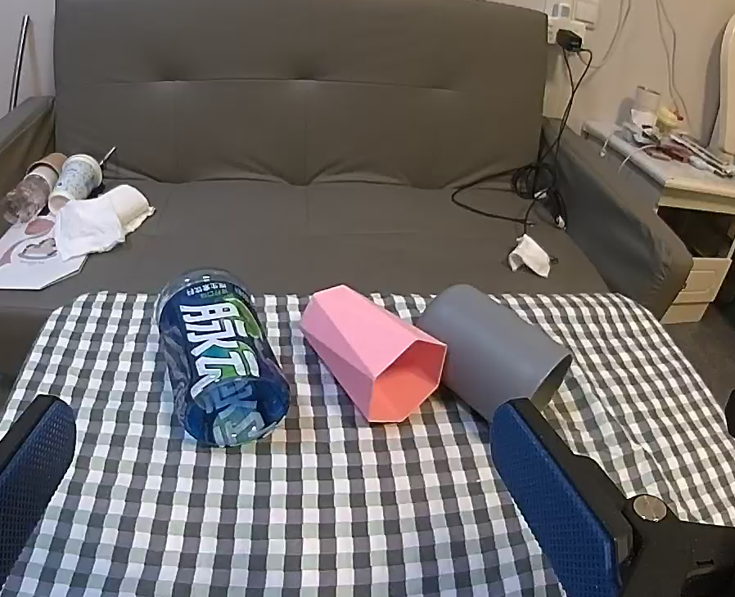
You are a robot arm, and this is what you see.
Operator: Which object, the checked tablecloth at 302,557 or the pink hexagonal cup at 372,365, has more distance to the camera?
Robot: The pink hexagonal cup.
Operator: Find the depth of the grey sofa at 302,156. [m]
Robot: Roughly 1.076 meters.
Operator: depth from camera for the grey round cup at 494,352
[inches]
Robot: Roughly 12.7 inches.
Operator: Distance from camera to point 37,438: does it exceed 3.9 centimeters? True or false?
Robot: True.
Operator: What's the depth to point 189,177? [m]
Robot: Roughly 1.048 meters.
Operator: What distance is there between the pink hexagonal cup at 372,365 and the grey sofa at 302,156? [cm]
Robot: Roughly 86.2 centimeters.
